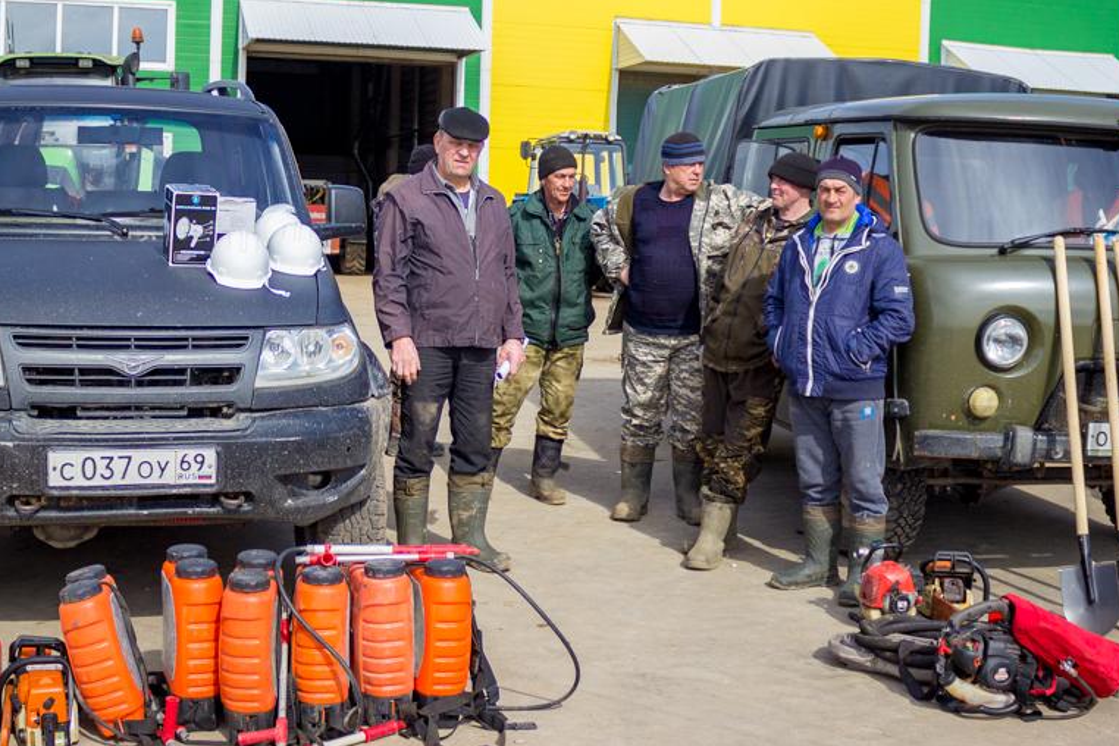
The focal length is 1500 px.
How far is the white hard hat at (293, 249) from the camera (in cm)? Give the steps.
Opposite edges: (267, 249), (323, 249)
Real size ≈ 20.9 cm
Apparent size = 323 - 267 = 56 px
Distance from the camera = focal length · real size / apparent size = 1500 · 20.9 / 56 = 559.8 cm
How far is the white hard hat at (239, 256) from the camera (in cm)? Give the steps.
Opposite edges: (206, 263), (270, 263)
Real size ≈ 23.1 cm
Apparent size = 270 - 206 = 64 px
Distance from the camera = focal length · real size / apparent size = 1500 · 23.1 / 64 = 541.4 cm
